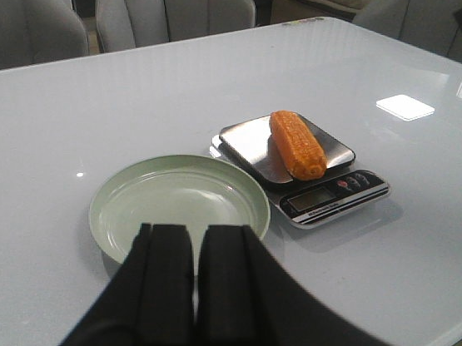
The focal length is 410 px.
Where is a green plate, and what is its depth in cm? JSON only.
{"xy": [139, 210], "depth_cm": 47.7}
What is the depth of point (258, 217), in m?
0.452
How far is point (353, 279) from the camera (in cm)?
41.0
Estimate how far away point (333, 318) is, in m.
0.073
